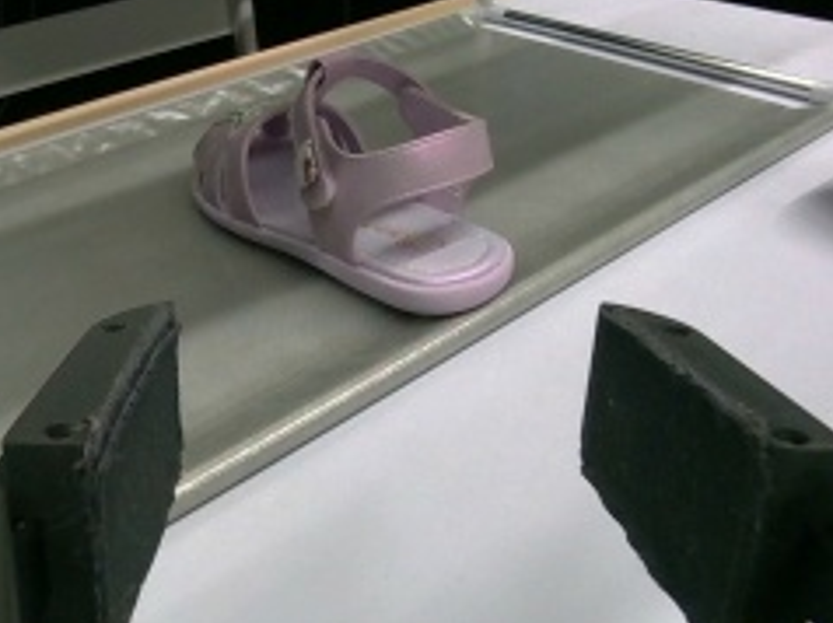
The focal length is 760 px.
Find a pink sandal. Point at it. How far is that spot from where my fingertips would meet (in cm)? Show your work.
Where the fingertips would meet: pixel (387, 351), depth ≈ 11.2 cm
Pink sandal: pixel (341, 204), depth ≈ 26.0 cm
Ahead = object depth - fingertip depth = 26.0 - 11.2 = 14.8 cm
Right of the fingertips ≈ -0.2 cm
Down from the fingertips ≈ -4.1 cm
Straight-line distance = √(ahead² + right² + down²) = √(14.8² + (-0.2)² + (-4.1)²) = 15.4 cm
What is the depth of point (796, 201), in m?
0.318
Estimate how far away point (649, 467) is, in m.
0.090
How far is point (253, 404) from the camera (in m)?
0.242
